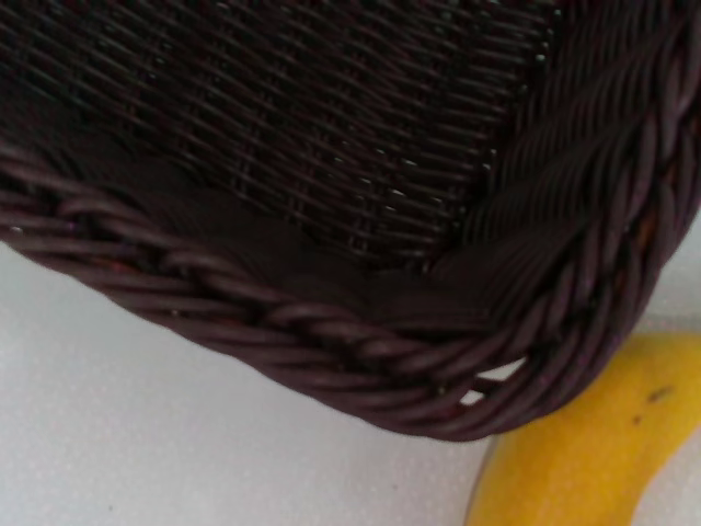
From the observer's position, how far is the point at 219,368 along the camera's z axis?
8.75 inches

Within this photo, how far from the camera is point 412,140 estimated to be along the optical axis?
217 millimetres

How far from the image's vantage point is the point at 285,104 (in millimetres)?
218

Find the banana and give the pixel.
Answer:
(581, 439)

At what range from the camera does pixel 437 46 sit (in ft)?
0.726

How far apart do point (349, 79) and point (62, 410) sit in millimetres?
144

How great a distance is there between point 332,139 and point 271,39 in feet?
0.131

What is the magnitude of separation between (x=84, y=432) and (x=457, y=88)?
16.7 centimetres

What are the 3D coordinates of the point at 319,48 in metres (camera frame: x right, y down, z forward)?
(-0.013, -0.071, 0.221)

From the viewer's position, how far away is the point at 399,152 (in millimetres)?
216

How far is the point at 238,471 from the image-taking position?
217 mm

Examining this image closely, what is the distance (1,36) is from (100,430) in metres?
0.134

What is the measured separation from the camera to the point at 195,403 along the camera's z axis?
8.70 inches

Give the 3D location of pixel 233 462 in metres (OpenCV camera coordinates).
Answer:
(-0.040, 0.065, 0.218)

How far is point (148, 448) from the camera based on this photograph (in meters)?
0.219
